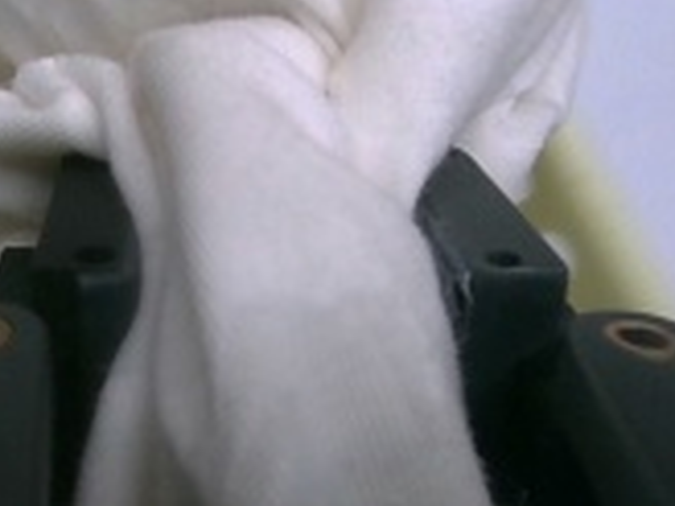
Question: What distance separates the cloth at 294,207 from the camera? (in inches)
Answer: It's about 3.3 inches away.

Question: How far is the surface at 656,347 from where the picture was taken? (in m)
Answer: Depth: 0.085 metres.

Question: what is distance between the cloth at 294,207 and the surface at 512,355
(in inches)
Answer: 1.0 inches or so.

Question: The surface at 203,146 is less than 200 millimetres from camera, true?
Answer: yes

